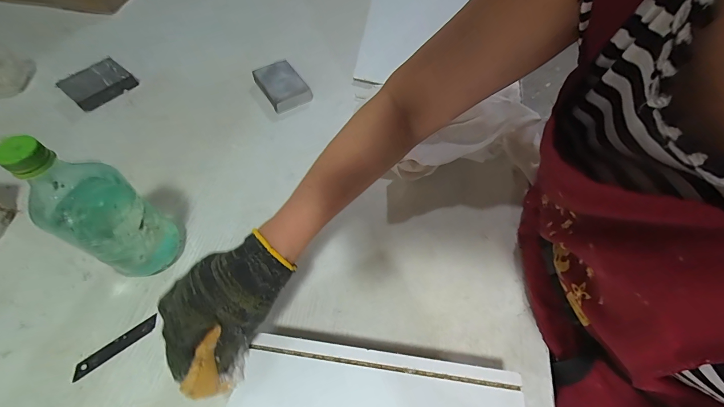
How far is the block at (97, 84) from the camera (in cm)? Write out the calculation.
Endpoints: (55, 84), (138, 82)
True span ≈ 14.7 cm
Apparent span = √((138 − 55)² + (84 − 82)²) = 83 px
Focal length ≈ 320 px
Depth = focal length × true span / apparent span = 320 × 14.7 / 83 = 56.7 cm
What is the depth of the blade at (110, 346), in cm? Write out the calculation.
Endpoints: (73, 374), (156, 320)
True span ≈ 11.4 cm
Apparent span = √((156 − 73)² + (374 − 320)²) = 99 px
Depth = focal length × true span / apparent span = 320 × 11.4 / 99 = 36.8 cm
